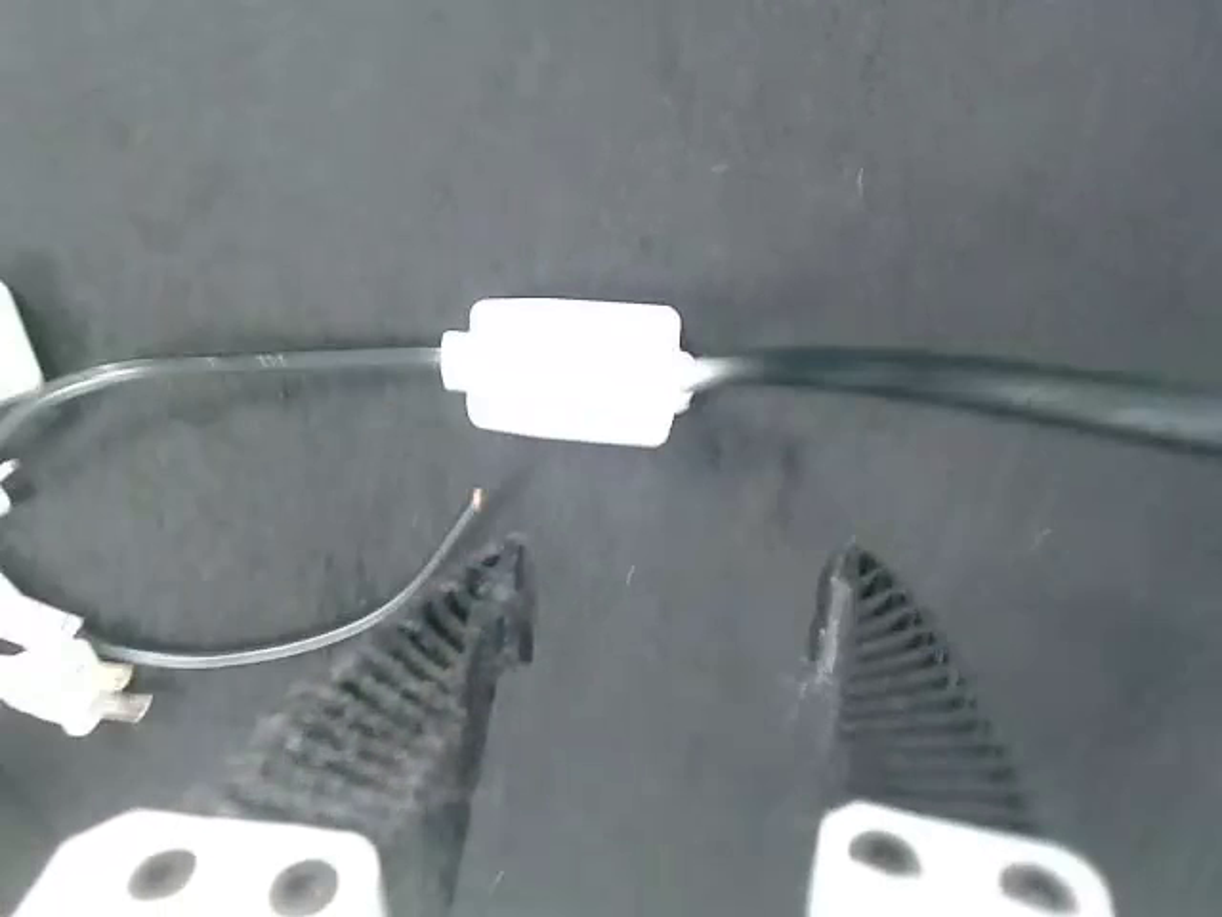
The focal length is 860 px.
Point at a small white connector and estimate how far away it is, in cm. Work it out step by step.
Location: (579, 371)
Endpoints: (442, 363), (692, 378)
Span in pixels = sqrt((692 - 442)**2 + (378 - 363)**2) = 250 px
Real span ~ 6.0 cm
Distance = focal length * real span / span in pixels = 860 * 6.0 / 250 = 20.6 cm
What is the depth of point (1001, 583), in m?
0.222
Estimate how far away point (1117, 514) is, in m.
0.219
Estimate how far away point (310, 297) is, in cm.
21.2
